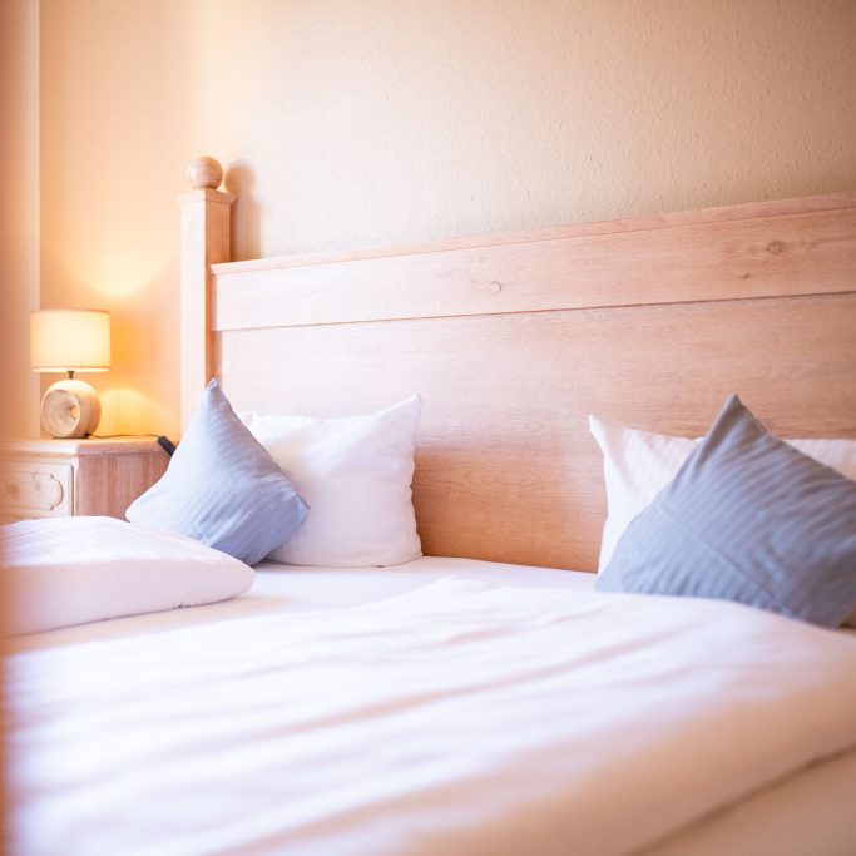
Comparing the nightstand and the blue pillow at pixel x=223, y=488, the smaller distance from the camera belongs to the blue pillow.
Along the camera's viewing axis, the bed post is 3.98 m out.
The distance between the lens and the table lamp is 4.21 m.
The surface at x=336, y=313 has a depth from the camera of 3.69 m.
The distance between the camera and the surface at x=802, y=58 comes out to 3.12 m.
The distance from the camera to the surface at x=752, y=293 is 3.10 m.
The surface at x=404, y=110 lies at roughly 3.69 m from the camera.
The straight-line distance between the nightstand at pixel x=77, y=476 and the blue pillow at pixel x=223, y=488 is 0.70 m.
